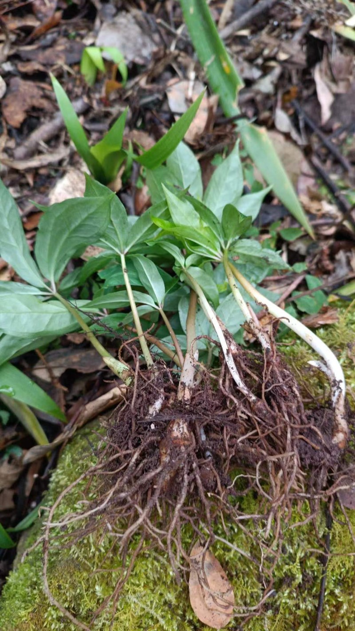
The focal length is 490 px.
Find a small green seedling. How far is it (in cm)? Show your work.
Position in the image: (113, 140)
Opposite edges: (70, 136), (177, 144)
Apparent size = sqrt((177 - 70)**2 + (144 - 136)**2) = 107 px
Actual size ~ 8.0 cm
Distance from the camera = focal length * actual size / apparent size = 490 * 8.0 / 107 = 36.6 cm
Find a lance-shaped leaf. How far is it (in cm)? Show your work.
Position in the image: (69, 231)
Opposite edges: (38, 266), (112, 193)
Apparent size = sqrt((112 - 38)**2 + (266 - 193)**2) = 104 px
Actual size ~ 6.5 cm
Distance from the camera = focal length * actual size / apparent size = 490 * 6.5 / 104 = 30.6 cm
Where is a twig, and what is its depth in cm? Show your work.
Position in the image: (46, 131)
Opposite edges: (13, 157), (85, 101)
Apparent size = sqrt((85 - 13)**2 + (157 - 101)**2) = 91 px
Actual size ~ 8.3 cm
Distance from the camera = focal length * actual size / apparent size = 490 * 8.3 / 91 = 44.7 cm
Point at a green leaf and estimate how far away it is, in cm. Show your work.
Position in the image: (273, 170)
Opposite edges: (246, 126), (312, 236)
Apparent size = sqrt((312 - 246)**2 + (236 - 126)**2) = 128 px
Actual size ~ 11.0 cm
Distance from the camera = focal length * actual size / apparent size = 490 * 11.0 / 128 = 42.1 cm
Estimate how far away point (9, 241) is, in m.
0.31
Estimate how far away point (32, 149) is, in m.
0.44
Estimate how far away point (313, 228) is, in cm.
44.0
